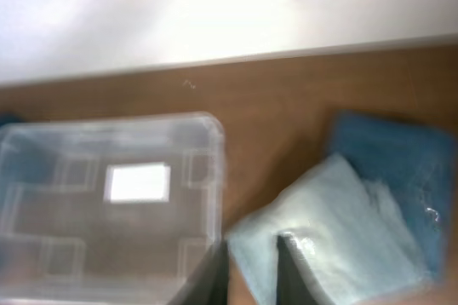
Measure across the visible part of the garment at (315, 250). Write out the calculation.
Physical size ≈ 25.9 cm
Edge pixels: (248, 284), (398, 209)
Size in the image = √((398 − 248)² + (284 − 209)²) = 168 px
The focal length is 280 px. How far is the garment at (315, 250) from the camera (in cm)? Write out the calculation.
Depth = focal length × physical size / size in the image = 280 × 25.9 / 168 = 43.2 cm
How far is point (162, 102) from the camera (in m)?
0.616
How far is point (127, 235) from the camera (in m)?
0.530
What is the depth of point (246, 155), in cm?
55.0
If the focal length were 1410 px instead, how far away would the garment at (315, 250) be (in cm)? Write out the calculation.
Depth = focal length × physical size / size in the image = 1410 × 25.9 / 168 = 217.4 cm
